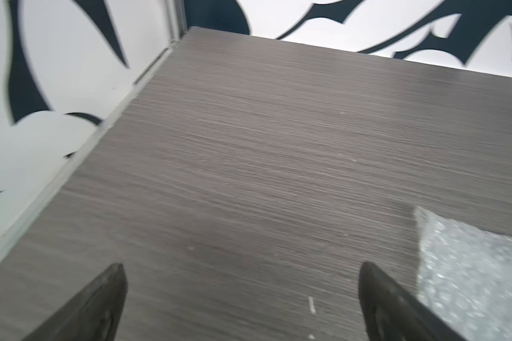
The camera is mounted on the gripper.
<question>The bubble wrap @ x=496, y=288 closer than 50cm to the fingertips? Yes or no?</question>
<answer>Yes</answer>
